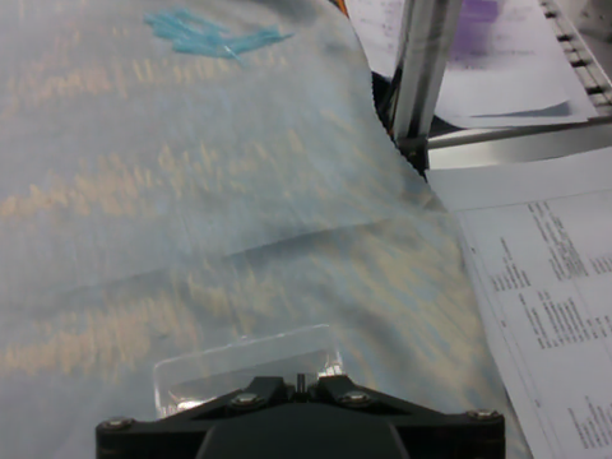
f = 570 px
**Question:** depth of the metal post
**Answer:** about 432 millimeters

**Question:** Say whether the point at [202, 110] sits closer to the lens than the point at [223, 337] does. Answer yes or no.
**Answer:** no

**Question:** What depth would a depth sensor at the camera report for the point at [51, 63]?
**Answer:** about 590 millimeters

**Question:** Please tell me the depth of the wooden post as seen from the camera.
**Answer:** The camera can't see the wooden post from here.

